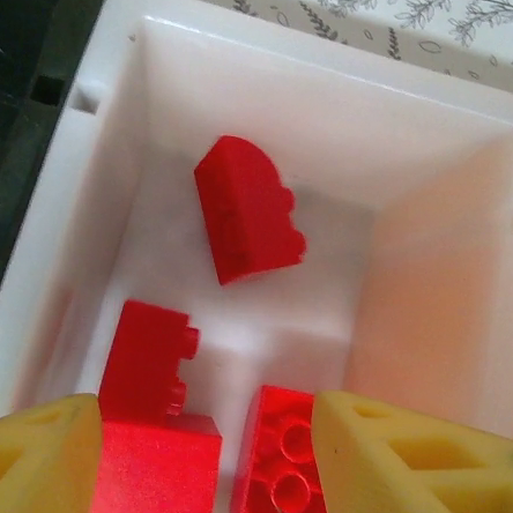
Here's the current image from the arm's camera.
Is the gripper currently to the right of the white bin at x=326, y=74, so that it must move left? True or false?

False.

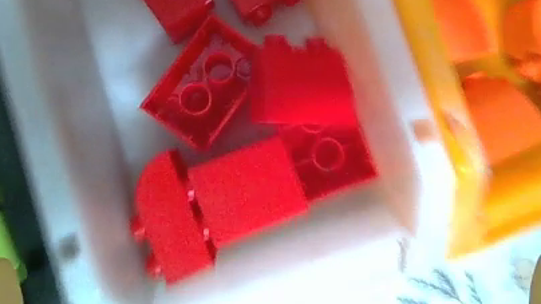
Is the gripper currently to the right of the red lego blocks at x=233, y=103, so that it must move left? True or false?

True.

